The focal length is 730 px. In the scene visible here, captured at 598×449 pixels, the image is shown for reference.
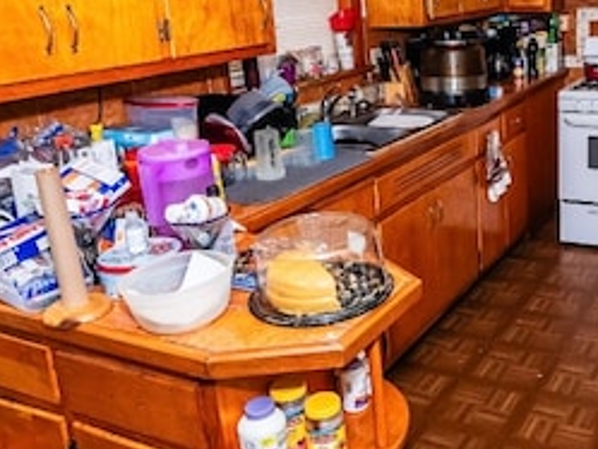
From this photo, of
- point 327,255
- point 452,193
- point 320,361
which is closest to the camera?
point 320,361

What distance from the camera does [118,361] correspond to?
1595 mm

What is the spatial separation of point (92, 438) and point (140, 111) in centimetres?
107

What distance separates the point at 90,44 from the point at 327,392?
1.13m

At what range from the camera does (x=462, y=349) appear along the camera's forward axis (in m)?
3.07

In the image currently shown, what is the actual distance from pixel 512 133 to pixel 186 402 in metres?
2.65

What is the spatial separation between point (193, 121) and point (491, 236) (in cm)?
180

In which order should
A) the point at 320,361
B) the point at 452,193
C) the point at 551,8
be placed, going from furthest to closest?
the point at 551,8 > the point at 452,193 > the point at 320,361

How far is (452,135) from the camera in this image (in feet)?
10.2

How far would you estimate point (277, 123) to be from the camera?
253 centimetres

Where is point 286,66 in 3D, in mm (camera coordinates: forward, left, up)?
(3011, 31, 641)

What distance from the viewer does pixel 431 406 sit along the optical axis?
8.94 feet

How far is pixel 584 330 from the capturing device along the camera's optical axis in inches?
121

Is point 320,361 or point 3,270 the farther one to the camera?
point 3,270

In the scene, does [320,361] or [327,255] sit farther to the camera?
[327,255]

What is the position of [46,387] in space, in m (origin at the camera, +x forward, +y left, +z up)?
(1.78, 0.51, -0.34)

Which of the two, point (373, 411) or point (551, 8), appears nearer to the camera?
point (373, 411)

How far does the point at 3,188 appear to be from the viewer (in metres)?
2.01

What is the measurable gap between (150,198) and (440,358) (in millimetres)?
1569

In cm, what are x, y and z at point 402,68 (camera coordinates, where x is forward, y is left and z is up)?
(357, -52, 77)

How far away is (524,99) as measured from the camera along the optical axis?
375cm

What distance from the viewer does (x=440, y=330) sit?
10.7 ft

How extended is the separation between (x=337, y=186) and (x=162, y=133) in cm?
56
